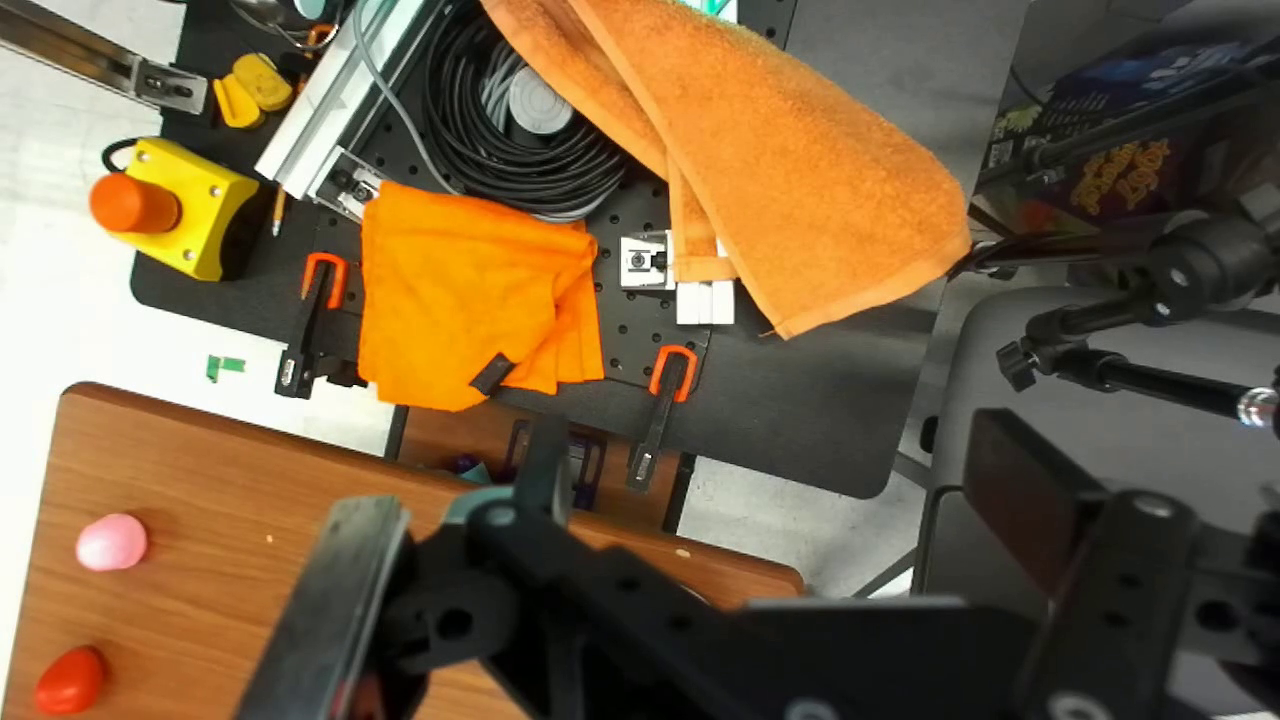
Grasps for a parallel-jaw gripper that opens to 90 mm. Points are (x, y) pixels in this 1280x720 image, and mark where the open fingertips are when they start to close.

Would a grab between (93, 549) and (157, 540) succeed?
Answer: Yes

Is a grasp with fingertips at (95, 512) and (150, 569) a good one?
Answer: Yes

